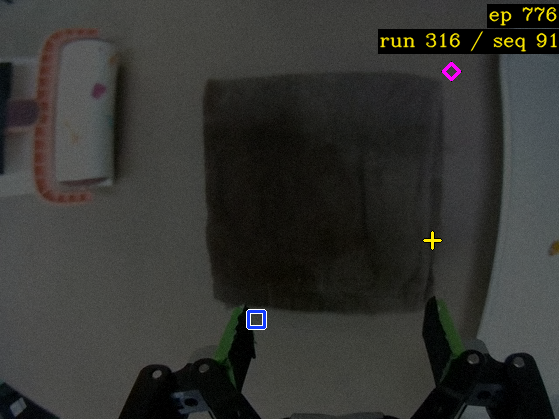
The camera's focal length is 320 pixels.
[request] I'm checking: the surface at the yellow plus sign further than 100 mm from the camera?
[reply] yes
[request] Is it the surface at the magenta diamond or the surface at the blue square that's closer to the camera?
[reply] surface at the magenta diamond
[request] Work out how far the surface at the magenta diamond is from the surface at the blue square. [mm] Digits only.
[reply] 232
